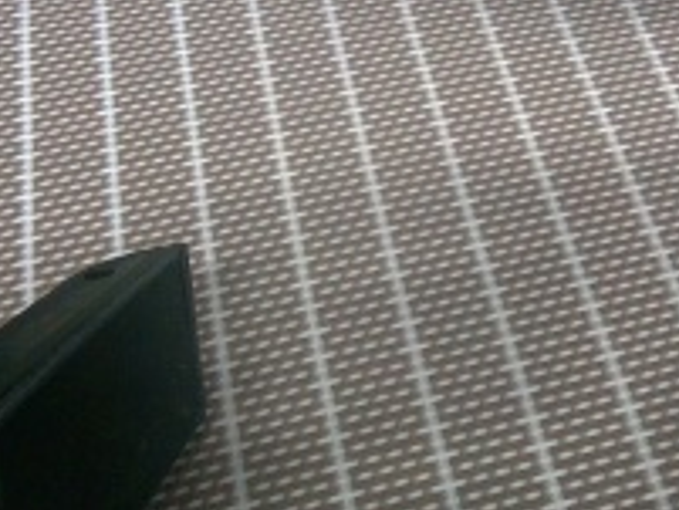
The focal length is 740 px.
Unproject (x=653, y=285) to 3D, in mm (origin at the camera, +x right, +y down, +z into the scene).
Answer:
(45, 4, 100)

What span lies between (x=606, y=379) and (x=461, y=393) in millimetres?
20

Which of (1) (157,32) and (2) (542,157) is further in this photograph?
(1) (157,32)

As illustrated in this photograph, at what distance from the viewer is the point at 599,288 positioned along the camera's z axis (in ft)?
0.334

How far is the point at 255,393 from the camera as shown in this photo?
10.4cm

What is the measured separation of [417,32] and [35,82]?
64 mm

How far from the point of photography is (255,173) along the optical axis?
11.9 cm

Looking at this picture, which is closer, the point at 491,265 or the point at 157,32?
the point at 491,265

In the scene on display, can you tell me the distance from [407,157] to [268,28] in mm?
36

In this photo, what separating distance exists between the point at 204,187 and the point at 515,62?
0.179 ft

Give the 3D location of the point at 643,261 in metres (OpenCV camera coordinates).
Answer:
(0.045, 0.001, 0.102)

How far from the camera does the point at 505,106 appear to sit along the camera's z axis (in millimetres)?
118

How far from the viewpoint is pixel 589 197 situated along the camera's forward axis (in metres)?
0.108

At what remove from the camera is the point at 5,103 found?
0.432 feet

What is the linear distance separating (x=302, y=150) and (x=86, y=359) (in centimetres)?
5.6

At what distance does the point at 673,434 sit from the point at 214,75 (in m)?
0.092

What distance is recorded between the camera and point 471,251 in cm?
10.7

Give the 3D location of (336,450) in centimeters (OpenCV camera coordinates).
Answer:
(0.0, 2.6, 9.8)

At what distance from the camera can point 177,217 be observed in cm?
11.7

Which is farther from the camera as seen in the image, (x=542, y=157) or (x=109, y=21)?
(x=109, y=21)

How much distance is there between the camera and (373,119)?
120 mm
